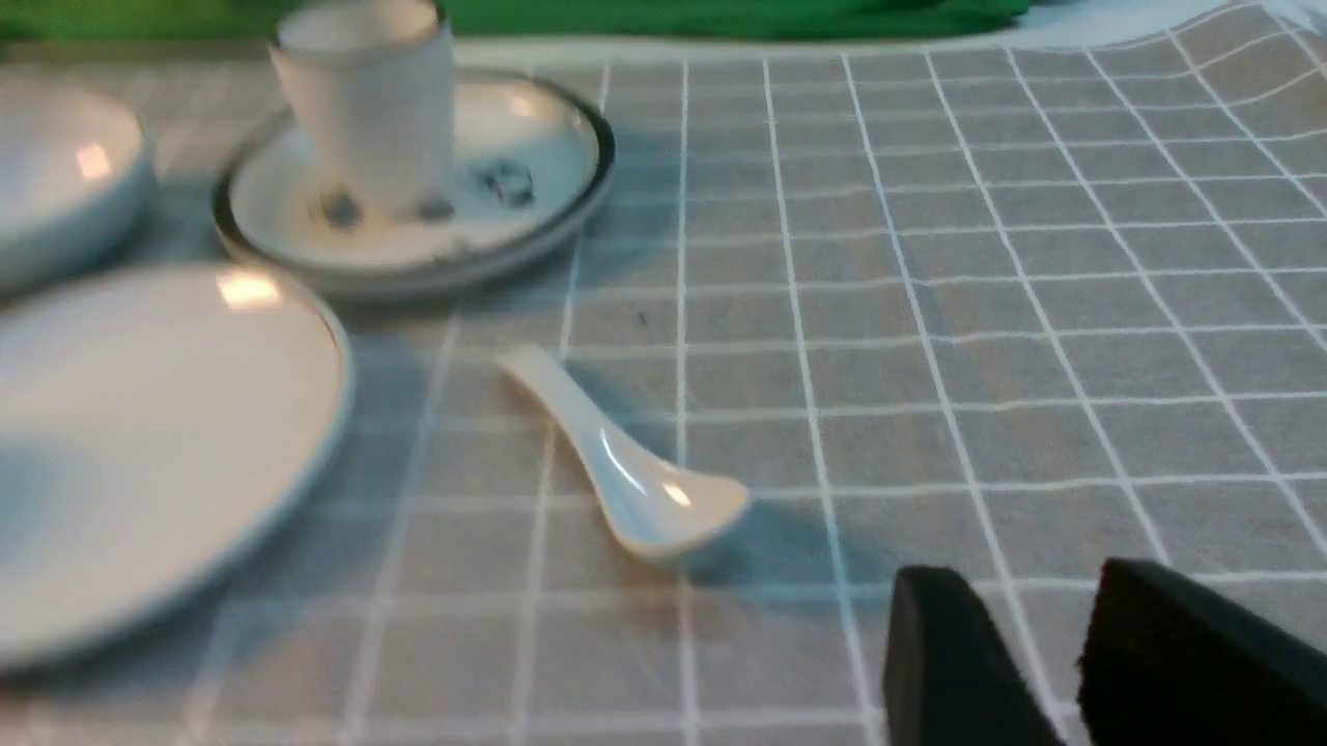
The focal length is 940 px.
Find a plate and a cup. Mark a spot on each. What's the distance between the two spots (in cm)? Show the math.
Plate: at (177, 371), depth ≈ 37.2 cm
Cup: at (361, 53), depth ≈ 38.5 cm
Offset across the image ≈ 14.7 cm
Depth offset = 38.5 - 37.2 = 1.3 cm
Distance = √(offset across the image² + depth offset²) = √(14.7² + 1.3²) = 14.8 cm
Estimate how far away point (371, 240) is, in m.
0.440
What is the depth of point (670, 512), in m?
0.302
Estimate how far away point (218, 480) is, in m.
0.330
